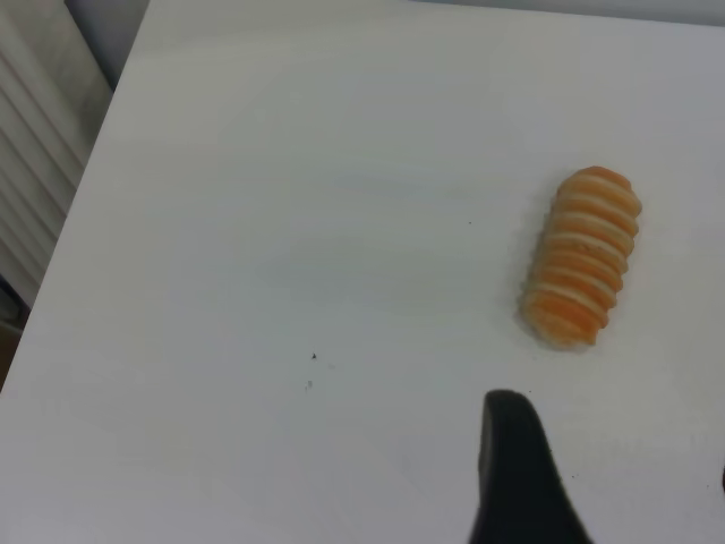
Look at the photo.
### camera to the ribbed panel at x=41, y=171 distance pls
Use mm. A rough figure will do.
726

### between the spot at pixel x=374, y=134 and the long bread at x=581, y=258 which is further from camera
spot at pixel x=374, y=134

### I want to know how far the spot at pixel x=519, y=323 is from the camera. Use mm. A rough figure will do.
509

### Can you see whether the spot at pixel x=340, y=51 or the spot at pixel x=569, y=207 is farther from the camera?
spot at pixel x=340, y=51

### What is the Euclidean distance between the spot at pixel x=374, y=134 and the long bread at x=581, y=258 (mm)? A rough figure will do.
208

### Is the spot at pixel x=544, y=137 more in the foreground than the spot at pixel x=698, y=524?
no

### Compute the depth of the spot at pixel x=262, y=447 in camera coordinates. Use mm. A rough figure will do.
470

